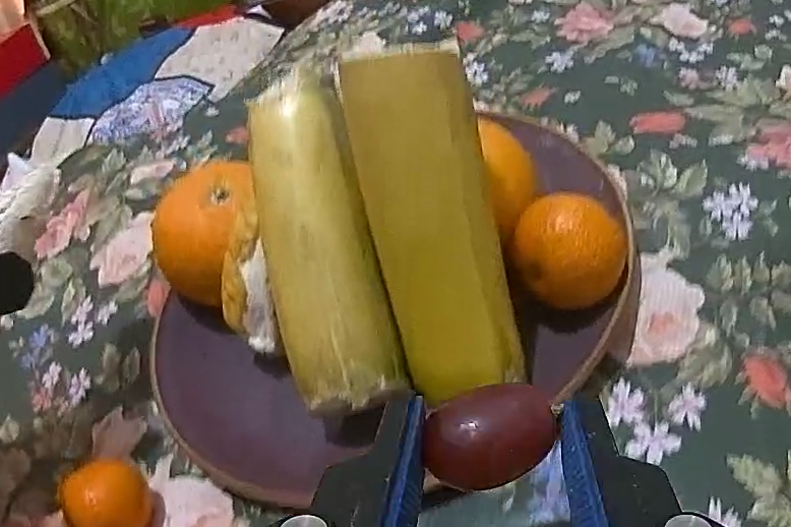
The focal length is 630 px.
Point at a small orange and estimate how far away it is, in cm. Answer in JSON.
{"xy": [105, 502], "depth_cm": 16.5}
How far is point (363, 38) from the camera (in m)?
0.499
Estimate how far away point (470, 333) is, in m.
0.171
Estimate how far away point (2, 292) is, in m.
0.148
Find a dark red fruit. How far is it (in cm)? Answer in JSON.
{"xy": [488, 434], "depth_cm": 10.6}
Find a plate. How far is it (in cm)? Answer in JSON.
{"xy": [240, 431], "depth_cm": 20.2}
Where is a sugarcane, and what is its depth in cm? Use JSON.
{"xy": [384, 225], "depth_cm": 16.9}
